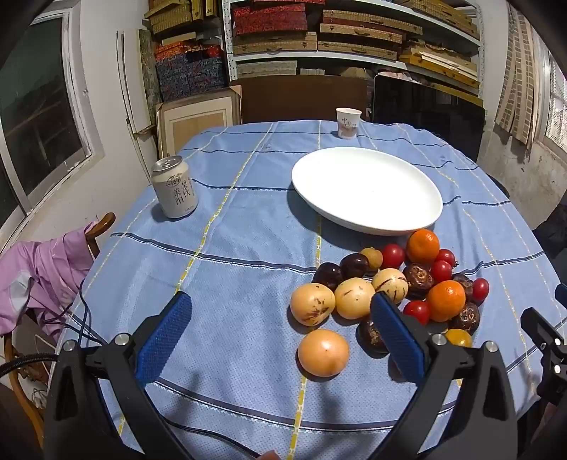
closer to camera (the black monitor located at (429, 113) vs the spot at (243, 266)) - the spot at (243, 266)
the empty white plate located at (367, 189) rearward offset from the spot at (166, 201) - 5 cm
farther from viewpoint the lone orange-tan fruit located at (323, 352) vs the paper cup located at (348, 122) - the paper cup
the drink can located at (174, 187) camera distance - 29 cm
